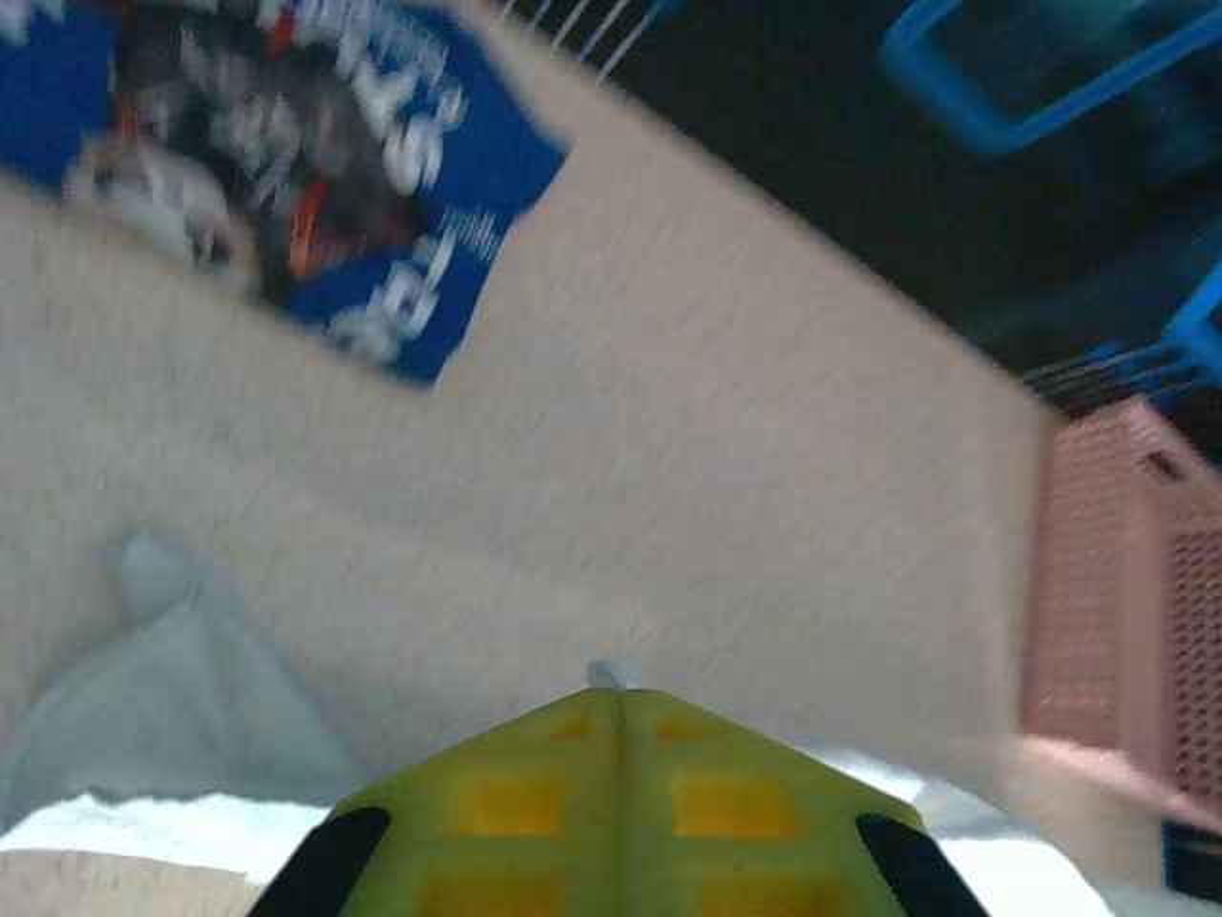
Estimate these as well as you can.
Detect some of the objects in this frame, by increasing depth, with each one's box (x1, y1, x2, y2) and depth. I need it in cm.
- gray cloth: [0, 529, 370, 833]; 31.0 cm
- blue snack bag: [0, 0, 563, 384]; 36.4 cm
- blue wire rack: [878, 0, 1222, 157]; 44.8 cm
- pink plastic basket: [1023, 399, 1222, 818]; 58.8 cm
- blue wire rack: [1022, 260, 1222, 413]; 64.7 cm

